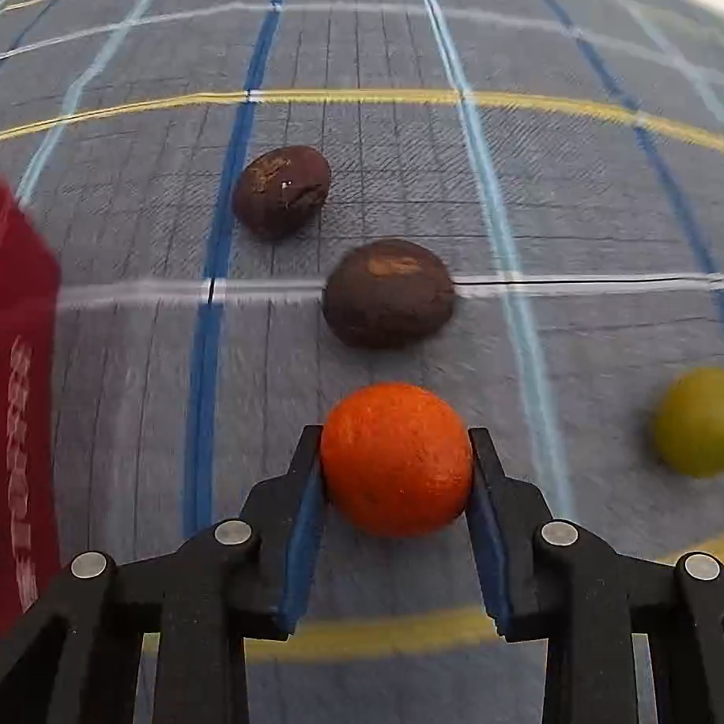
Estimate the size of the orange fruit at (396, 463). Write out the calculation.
True size ≈ 3.5 cm
Endpoints: (396, 382), (396, 536)
Size in the image = 536 - 382 = 154 px
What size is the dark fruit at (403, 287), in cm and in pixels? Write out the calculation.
True size ≈ 3.9 cm
Endpoints: (325, 318), (447, 271)
Size in the image = √((447 - 325)² + (318 - 271)²) = 131 px
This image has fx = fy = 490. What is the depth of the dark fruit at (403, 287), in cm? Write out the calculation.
Depth = focal length · true size / size in the image = 490 · 3.9 / 131 = 14.6 cm
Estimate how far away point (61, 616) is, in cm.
5.1
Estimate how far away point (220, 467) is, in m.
0.128
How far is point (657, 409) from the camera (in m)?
0.151
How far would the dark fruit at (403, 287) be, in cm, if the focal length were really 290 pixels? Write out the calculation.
Depth = focal length · true size / size in the image = 290 · 3.9 / 131 = 8.6 cm
